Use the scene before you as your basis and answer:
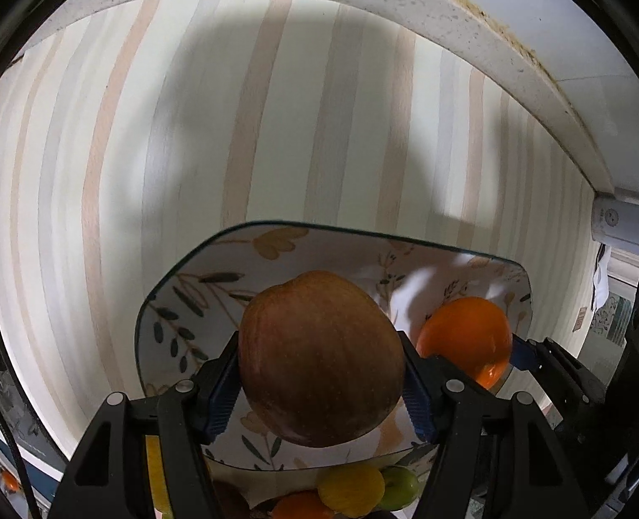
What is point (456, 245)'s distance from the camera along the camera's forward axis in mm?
154

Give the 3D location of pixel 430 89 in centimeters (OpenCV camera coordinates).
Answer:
(6.9, -10.7, 12.4)

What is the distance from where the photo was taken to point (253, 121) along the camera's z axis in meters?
0.11

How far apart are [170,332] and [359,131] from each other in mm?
135

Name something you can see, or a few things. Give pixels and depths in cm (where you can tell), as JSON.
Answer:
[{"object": "lemon", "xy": [350, 488]}, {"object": "floral plate", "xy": [182, 317], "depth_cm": 10.2}, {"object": "brownish-red apple", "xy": [320, 354], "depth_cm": 7.0}, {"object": "striped countertop", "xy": [274, 129], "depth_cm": 11.0}, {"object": "orange", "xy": [303, 512]}, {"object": "green fruit", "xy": [400, 487]}]

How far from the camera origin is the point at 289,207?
122 mm

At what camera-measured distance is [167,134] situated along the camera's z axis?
0.10 meters

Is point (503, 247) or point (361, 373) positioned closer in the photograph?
point (361, 373)

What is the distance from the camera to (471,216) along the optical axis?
5.97 inches

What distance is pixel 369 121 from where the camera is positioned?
121 mm

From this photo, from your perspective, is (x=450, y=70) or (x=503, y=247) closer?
(x=450, y=70)

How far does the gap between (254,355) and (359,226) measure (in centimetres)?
8.5

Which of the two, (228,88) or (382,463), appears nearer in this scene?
(228,88)

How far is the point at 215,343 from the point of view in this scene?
117 mm

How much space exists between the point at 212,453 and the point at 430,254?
0.555ft

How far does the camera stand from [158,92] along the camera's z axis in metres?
0.09

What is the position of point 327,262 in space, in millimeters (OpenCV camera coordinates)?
(4, 1, 113)
